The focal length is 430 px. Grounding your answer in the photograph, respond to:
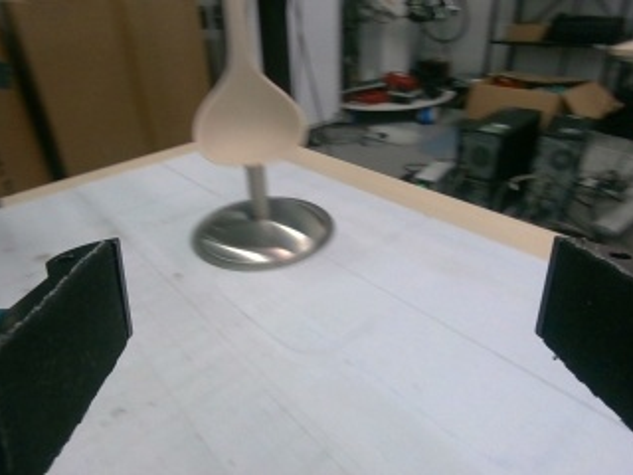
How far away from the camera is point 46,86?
153.6 centimetres

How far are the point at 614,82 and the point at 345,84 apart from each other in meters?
1.598

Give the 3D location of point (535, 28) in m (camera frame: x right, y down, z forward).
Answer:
(1.339, -1.285, 2.724)

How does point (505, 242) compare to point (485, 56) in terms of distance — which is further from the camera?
point (485, 56)

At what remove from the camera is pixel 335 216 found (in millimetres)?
463

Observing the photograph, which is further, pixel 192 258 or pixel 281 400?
pixel 192 258

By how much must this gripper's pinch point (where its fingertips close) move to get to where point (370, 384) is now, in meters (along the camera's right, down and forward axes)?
(0.032, 0.084, 0.155)

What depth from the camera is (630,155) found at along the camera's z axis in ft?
7.476

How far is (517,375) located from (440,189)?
1576 mm

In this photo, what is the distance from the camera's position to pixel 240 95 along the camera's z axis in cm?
34.6

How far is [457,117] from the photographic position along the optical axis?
303.1cm

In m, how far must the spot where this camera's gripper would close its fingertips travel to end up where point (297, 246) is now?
0.290

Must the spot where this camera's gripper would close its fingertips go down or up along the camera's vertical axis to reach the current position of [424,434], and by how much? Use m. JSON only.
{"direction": "down", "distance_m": 0.100}

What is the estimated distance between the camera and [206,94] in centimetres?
206.9

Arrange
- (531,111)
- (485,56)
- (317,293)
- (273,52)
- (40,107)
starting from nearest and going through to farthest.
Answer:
(317,293), (273,52), (40,107), (531,111), (485,56)

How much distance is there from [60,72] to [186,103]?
568 mm

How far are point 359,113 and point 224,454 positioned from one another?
3041 millimetres

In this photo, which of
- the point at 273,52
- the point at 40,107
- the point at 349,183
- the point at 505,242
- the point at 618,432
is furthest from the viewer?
the point at 40,107

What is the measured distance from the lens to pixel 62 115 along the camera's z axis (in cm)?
160.9

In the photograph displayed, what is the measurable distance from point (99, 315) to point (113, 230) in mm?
430

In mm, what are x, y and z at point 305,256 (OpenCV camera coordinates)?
(-10, 17, 393)

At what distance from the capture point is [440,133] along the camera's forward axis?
2753 mm

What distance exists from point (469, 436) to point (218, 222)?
0.309 m

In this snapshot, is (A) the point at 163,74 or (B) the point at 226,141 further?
(A) the point at 163,74

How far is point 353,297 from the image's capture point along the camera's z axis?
1.123 feet

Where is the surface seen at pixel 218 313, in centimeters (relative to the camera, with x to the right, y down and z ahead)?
(-7.7, 6.0, 33.2)

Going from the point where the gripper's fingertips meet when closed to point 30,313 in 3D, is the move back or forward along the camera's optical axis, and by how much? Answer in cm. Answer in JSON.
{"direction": "back", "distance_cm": 5.7}
